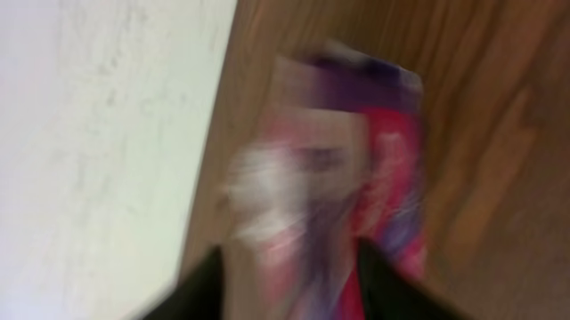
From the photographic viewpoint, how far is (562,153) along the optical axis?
152mm

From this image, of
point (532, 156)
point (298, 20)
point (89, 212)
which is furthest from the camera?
point (89, 212)

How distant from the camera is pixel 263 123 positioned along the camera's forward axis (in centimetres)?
32.9

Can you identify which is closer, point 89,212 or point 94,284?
point 89,212

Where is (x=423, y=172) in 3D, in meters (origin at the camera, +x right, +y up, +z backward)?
(0.099, -0.010, -0.202)

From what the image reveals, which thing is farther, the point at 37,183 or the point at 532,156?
the point at 37,183

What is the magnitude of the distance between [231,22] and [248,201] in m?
0.233

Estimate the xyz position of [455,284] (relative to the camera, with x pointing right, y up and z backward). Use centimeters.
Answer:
(11.3, -8.3, -18.7)

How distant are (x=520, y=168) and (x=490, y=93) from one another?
1.87 inches

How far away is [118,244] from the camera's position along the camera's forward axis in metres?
0.396

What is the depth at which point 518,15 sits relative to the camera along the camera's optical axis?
16.6cm

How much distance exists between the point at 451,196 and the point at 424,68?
9.1 centimetres

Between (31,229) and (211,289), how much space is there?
0.365 meters

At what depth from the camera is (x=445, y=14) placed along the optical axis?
0.193m

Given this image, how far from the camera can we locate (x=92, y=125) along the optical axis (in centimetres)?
32.0

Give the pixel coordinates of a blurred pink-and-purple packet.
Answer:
[356,179]

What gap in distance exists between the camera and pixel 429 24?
0.200m

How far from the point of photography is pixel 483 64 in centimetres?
17.7
